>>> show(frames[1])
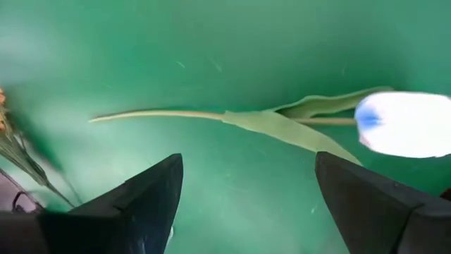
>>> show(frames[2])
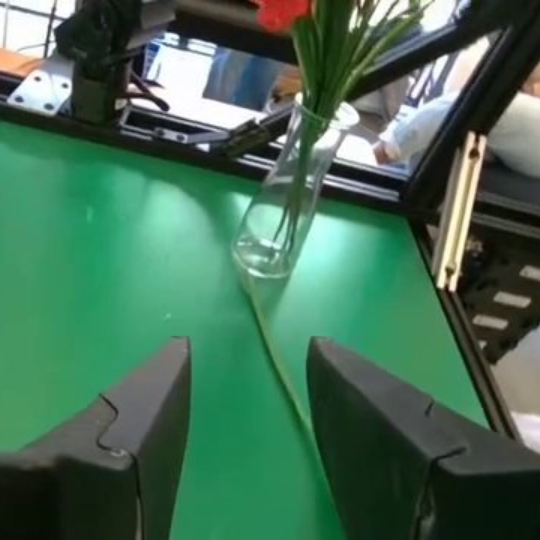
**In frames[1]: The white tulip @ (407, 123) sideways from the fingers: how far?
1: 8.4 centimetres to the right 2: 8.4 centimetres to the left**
1

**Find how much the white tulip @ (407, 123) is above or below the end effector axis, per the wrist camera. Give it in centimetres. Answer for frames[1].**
1.6 centimetres up

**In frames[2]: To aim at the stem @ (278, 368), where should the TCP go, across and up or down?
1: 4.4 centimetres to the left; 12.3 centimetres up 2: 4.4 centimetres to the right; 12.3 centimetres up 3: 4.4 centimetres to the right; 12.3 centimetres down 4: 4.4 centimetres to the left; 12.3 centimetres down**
3

